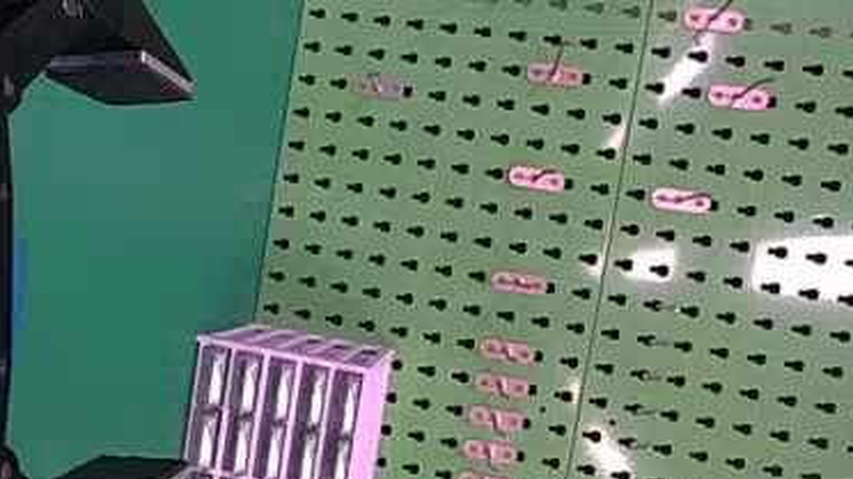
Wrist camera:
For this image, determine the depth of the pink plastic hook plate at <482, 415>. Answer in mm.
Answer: About 720 mm.
